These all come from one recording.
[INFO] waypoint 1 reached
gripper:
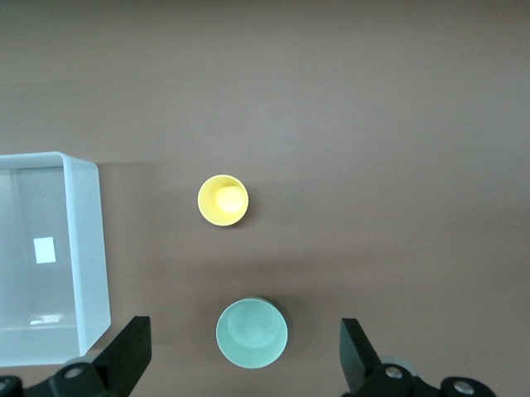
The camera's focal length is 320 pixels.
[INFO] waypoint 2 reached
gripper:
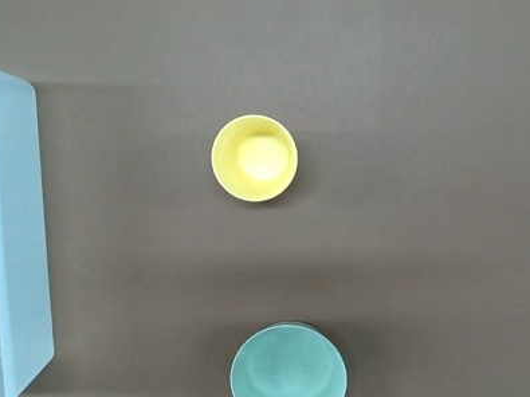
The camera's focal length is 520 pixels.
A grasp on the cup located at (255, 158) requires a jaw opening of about 84 mm.
